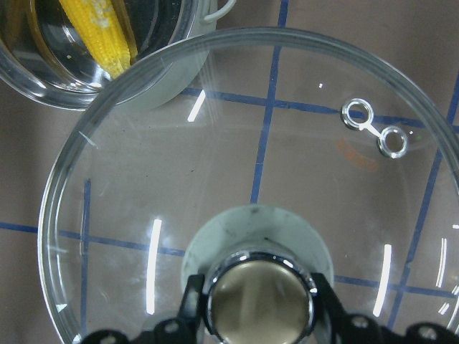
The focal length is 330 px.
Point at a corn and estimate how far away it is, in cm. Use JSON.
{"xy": [93, 18], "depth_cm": 35.7}
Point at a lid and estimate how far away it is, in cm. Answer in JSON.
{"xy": [292, 121], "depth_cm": 44.9}
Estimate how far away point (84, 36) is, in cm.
36.7
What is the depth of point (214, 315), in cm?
12.6
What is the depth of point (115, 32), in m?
0.374
